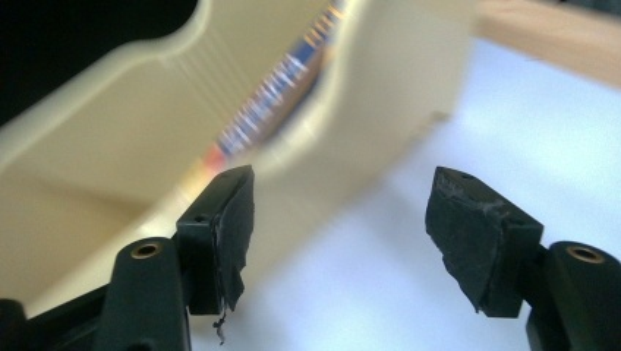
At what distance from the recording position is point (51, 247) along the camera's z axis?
29.3 cm

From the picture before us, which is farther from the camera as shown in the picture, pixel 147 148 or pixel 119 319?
pixel 147 148

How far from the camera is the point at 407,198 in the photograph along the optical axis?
0.28 metres

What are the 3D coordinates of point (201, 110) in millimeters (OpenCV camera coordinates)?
(-106, -63, 310)

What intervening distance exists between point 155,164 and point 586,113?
0.39 m

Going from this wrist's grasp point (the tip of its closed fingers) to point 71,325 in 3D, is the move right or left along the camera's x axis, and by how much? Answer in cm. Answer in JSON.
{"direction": "left", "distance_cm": 5.3}

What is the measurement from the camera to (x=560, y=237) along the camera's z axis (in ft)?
0.76

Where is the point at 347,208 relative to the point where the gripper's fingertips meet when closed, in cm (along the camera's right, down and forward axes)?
(2.6, 2.4, 18.0)

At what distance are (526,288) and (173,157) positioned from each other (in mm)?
314

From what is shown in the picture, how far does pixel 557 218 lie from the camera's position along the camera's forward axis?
236mm

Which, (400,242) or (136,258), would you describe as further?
(400,242)

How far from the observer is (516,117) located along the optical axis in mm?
283

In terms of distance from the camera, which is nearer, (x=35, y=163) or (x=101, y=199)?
(x=35, y=163)

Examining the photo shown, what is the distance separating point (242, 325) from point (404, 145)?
0.22 meters

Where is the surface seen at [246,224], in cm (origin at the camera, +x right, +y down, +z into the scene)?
(-1.8, 1.4, 9.2)

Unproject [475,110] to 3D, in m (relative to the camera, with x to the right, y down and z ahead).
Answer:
(0.156, -0.061, 0.300)

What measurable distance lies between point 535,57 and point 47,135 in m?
0.44

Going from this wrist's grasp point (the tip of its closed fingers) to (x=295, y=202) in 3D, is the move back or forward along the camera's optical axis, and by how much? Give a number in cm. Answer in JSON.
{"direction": "forward", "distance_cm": 11.6}

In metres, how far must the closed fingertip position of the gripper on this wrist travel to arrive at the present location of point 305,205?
0.13

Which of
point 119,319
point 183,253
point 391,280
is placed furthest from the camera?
point 391,280

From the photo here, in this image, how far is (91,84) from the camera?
0.26m

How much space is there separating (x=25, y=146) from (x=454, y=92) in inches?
14.40

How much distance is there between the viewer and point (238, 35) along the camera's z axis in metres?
0.29

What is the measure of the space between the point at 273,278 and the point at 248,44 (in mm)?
220

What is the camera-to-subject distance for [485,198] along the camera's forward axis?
0.251 feet

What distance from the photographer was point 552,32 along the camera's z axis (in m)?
0.32

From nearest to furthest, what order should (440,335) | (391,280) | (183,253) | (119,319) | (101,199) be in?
(119,319)
(183,253)
(440,335)
(391,280)
(101,199)
